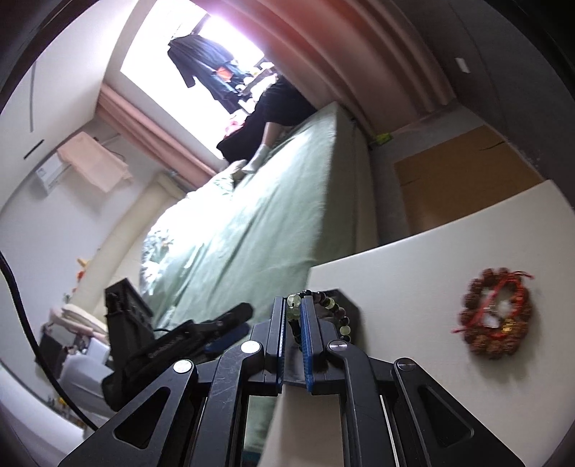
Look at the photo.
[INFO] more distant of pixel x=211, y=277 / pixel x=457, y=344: pixel x=211, y=277
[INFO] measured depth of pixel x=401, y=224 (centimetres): 85.1
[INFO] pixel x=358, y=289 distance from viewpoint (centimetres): 28.9
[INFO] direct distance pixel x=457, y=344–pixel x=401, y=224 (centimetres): 78.6
